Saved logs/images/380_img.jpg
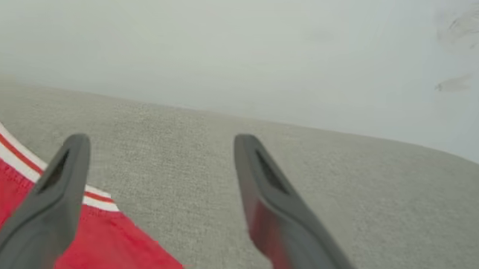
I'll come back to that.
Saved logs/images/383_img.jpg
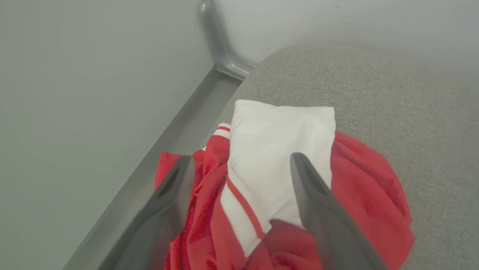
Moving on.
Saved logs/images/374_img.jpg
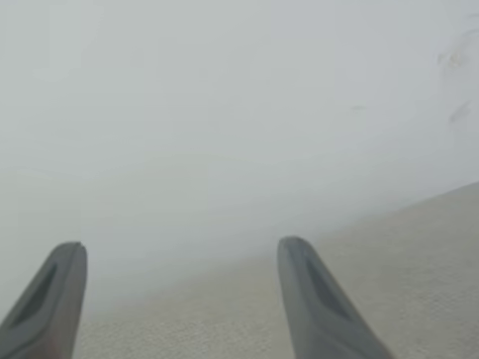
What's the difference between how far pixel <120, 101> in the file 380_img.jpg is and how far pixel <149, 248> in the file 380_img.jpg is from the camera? It's 7.3in farther away.
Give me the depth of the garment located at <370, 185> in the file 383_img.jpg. I'd say 6.3in.
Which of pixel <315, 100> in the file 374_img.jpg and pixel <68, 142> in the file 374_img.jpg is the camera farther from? Pixel <315, 100> in the file 374_img.jpg, I'd say.
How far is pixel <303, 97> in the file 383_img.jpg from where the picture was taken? About 9.7in from the camera.
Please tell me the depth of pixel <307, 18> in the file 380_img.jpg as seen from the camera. Roughly 21.7in from the viewpoint.
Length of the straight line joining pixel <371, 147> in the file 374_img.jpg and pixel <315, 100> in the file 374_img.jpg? Somewhere around 5.3in.
